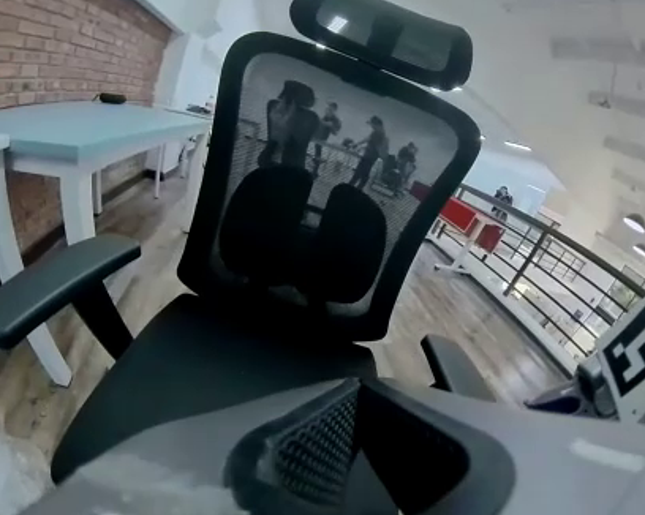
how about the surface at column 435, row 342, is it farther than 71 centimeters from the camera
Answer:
no
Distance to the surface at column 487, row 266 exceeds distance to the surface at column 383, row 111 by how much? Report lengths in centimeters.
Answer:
199 centimeters
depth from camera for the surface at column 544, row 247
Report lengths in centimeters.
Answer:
192 centimeters
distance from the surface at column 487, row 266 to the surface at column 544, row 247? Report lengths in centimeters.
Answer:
68 centimeters
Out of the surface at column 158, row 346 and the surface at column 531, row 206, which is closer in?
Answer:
the surface at column 158, row 346
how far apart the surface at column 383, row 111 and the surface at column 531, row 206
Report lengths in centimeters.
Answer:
539 centimeters
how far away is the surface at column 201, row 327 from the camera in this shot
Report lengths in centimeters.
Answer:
46 centimeters
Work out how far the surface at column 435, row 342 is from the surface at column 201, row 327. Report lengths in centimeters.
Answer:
45 centimeters
